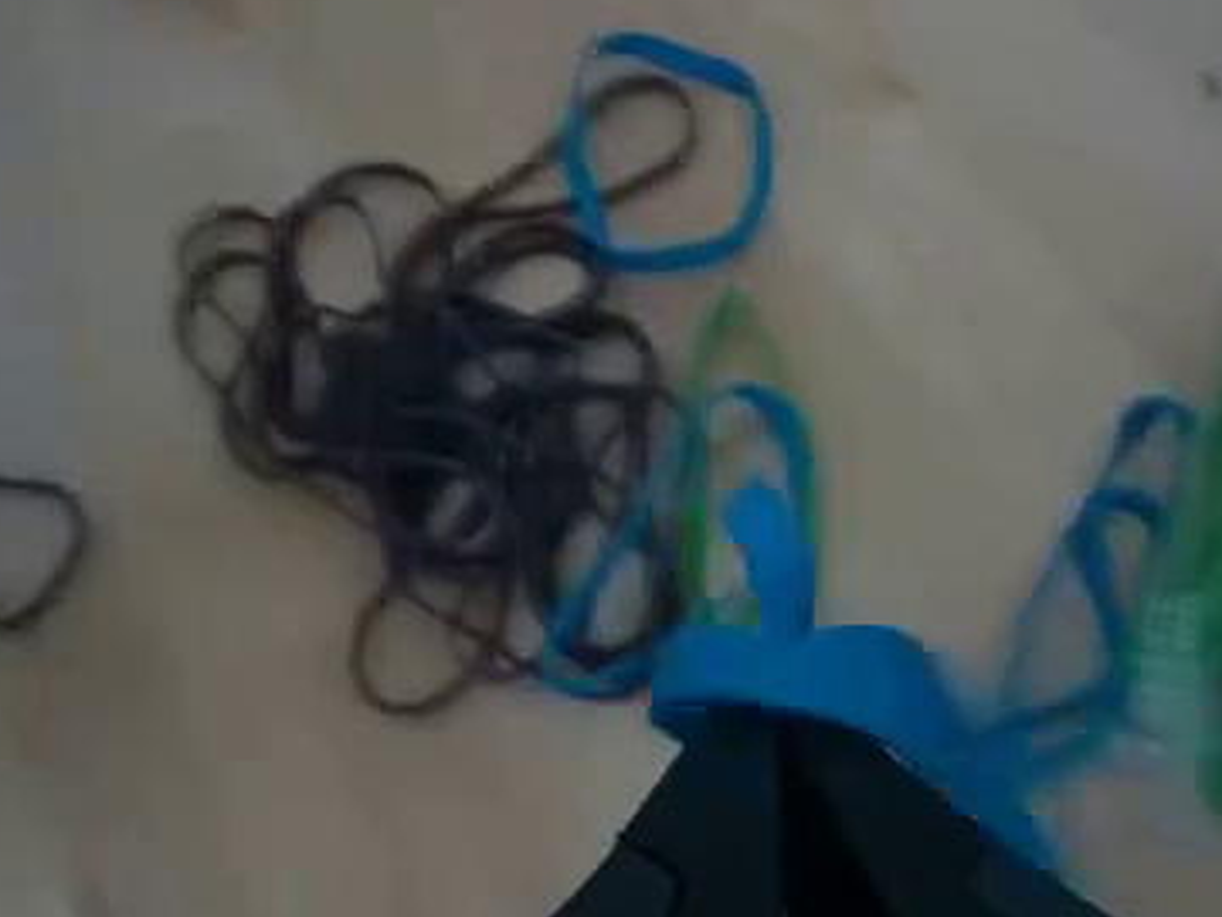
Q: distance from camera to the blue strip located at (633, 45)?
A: about 277 mm
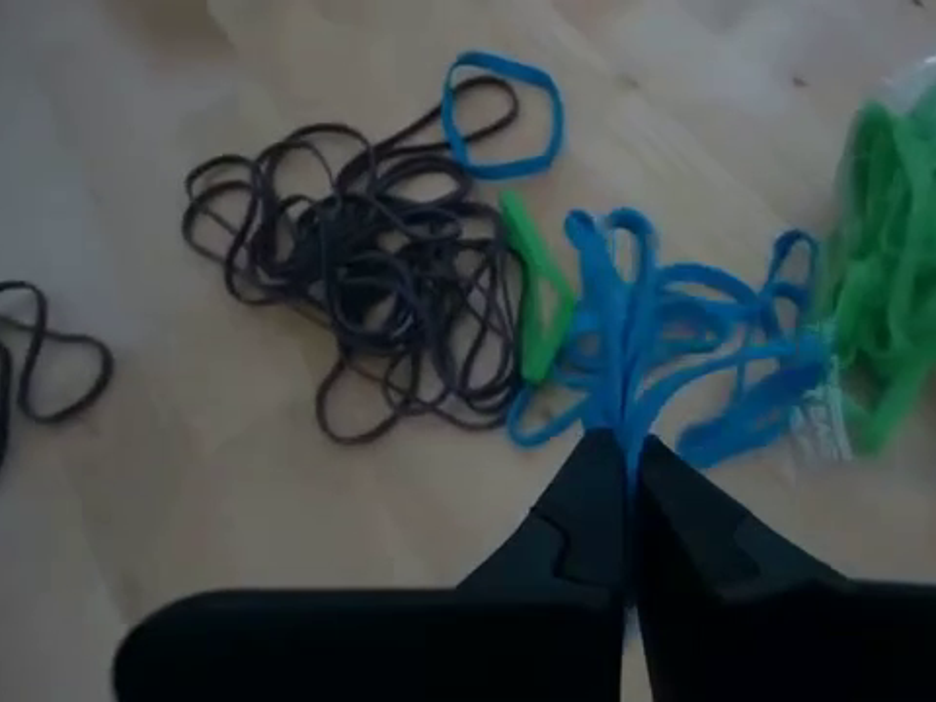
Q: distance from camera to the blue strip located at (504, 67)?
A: about 274 mm
